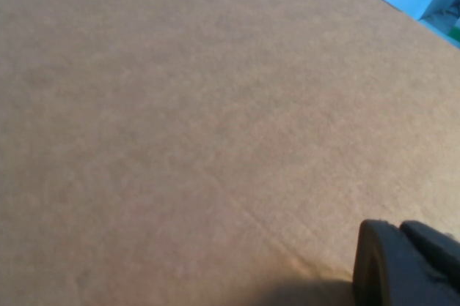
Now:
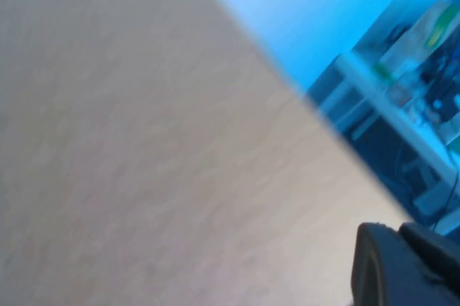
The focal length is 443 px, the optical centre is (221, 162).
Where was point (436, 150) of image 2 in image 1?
out of view
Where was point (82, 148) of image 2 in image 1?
[236, 132]
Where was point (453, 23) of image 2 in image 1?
out of view
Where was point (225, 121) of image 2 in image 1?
[391, 76]
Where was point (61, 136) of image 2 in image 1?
[205, 117]
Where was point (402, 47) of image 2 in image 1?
out of view
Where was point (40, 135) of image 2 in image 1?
[179, 118]
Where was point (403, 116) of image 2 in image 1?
out of view
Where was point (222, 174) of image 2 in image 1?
[417, 148]
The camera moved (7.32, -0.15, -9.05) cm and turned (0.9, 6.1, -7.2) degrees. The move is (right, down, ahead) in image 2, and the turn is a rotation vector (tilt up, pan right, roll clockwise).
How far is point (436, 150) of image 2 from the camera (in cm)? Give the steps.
Match in image 1: out of view, so can't triangulate
Depth by eye ≈ 124.2 cm
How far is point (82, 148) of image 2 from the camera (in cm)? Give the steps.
Match in image 1: (236, 132)
Lens distortion: small
Without the rotation = (236, 132) rotated by (-0.9, -6.1, 7.2) degrees = (192, 138)
Parallax in x = 192 - 82 = 110 px
Pixels from centre = 192 - 221 = -29 px
Depth = (focal length × move right - pixels from centre × move ahead) / parallax = (443 × 7.32 - (-29) × (-9.05)) / 110 = (3242.76 - 262.45) / 110 = 2980.31 / 110 = 27.1 cm
